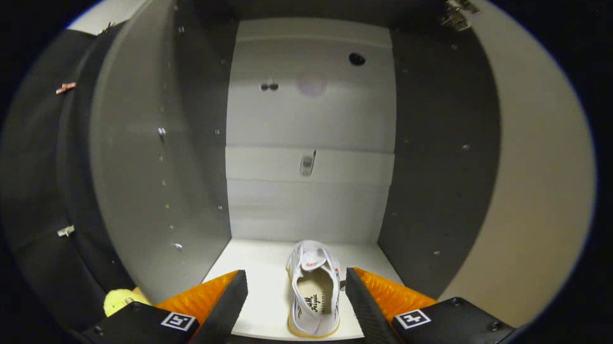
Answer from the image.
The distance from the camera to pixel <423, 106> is 28.1cm.
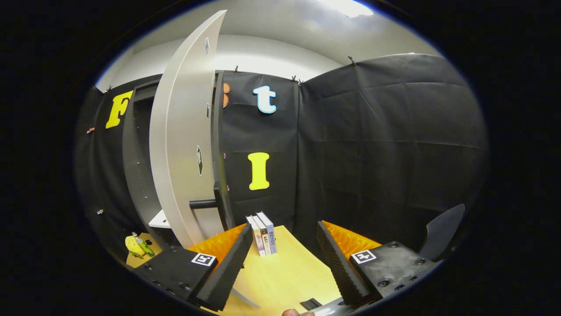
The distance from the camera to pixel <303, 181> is 104.4cm.
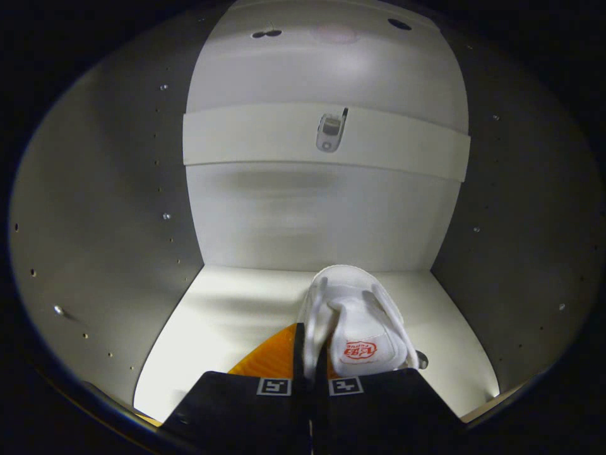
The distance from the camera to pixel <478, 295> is 15.5cm.
